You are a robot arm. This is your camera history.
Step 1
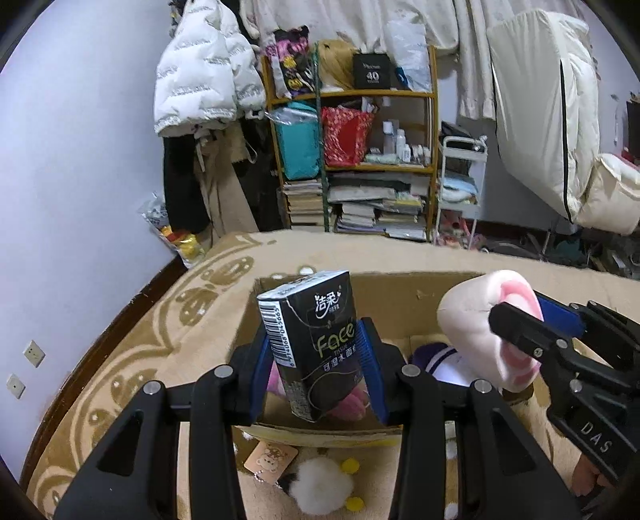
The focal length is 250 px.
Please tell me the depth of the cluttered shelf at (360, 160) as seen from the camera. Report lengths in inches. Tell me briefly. Around 38.5 inches.
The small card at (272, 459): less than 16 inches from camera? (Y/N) Y
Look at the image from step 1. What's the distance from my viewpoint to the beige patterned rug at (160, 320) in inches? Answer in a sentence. I'd say 14.6 inches.
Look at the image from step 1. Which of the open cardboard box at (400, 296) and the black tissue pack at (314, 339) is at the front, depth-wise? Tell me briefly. the black tissue pack
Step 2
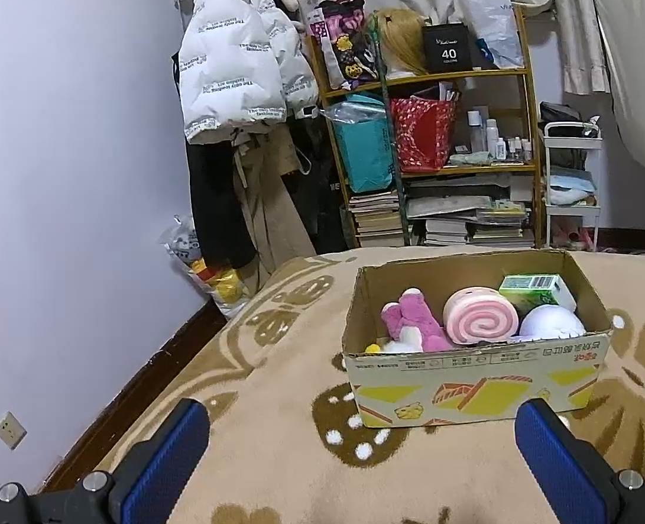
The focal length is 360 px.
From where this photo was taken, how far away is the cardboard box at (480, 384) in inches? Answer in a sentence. Its depth is about 11.1 inches.
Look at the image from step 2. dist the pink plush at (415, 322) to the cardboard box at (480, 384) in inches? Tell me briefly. Estimated: 3.8 inches.
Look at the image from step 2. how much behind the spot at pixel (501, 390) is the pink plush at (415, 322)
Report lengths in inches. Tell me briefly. 2.8 inches behind.
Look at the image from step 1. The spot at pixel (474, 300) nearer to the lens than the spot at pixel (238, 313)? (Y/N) Y
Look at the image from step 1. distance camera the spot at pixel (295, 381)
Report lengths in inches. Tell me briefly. Approximately 3.8 inches.
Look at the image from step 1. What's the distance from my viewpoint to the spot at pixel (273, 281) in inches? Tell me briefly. Roughly 9.6 inches.
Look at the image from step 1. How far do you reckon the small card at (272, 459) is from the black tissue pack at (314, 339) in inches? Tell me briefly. Just about 7.6 inches.
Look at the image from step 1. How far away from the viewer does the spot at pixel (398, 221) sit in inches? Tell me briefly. Around 43.3 inches.
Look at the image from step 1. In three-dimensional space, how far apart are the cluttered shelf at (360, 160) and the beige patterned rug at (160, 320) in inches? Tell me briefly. Best guess: 36.8 inches.
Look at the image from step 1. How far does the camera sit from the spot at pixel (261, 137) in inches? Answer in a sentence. It's 42.9 inches away.
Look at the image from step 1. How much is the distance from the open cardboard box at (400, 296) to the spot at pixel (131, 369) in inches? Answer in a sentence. It comes to 16.0 inches.
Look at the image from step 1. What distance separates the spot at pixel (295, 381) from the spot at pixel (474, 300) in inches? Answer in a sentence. I get 4.1 inches.
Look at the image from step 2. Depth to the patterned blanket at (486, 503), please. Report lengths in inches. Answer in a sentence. It's 9.4 inches away.
